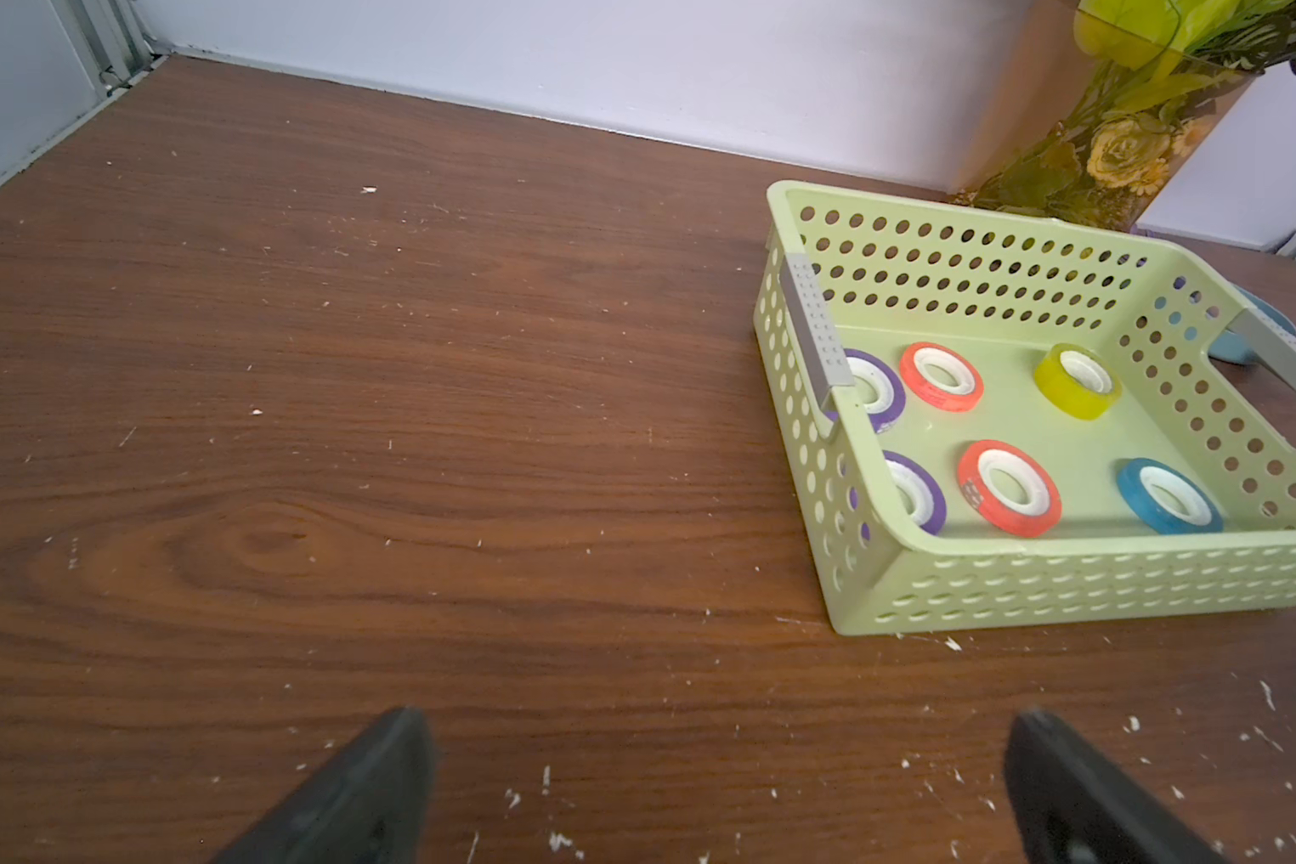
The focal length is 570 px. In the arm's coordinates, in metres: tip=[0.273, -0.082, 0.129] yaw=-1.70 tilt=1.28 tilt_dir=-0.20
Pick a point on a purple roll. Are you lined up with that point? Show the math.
Purple roll: at (870, 369)
Spot straight below the gripper: (632, 856)
Gap right in the picture ≈ 0.118 m
Gap up in the picture ≈ 0.221 m
Picture right, in the arm's axes = (cos(yaw), sin(yaw)) = (cos(-1.70), sin(-1.70)) = (-0.129, -0.992)
Picture up, in the arm's axes = (-sin(yaw), cos(yaw)) = (0.992, -0.129)
Move = gap right × picture right + gap up × picture up = 0.118 × (-0.129, -0.992) + 0.221 × (0.992, -0.129) = (0.204, -0.146) m
New position = tip + move = (0.273, -0.082) + (0.204, -0.146) = (0.477, -0.228) m
Length of the move = √(0.204² + (-0.146)²) = 0.251 m
Lined up (within 0.02 m)? 0.251 ≥ 0.02, so no
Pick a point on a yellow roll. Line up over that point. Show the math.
Yellow roll: at (1074, 377)
Spot straight below the gripper: (632, 856)
Gap right in the picture ≈ 0.257 m
Gap up in the picture ≈ 0.236 m
Picture right, in the arm's axes = (cos(yaw), sin(yaw)) = (cos(-1.70), sin(-1.70)) = (-0.129, -0.992)
Picture up, in the arm's axes = (-sin(yaw), cos(yaw)) = (0.992, -0.129)
Move = gap right × picture right + gap up × picture up = 0.257 × (-0.129, -0.992) + 0.236 × (0.992, -0.129) = (0.201, -0.285) m
New position = tip + move = (0.273, -0.082) + (0.201, -0.285) = (0.474, -0.367) m
Length of the move = √(0.201² + (-0.285)²) = 0.349 m
Lined up before the move (within 0.02 m)? 0.349 ≥ 0.02, so no
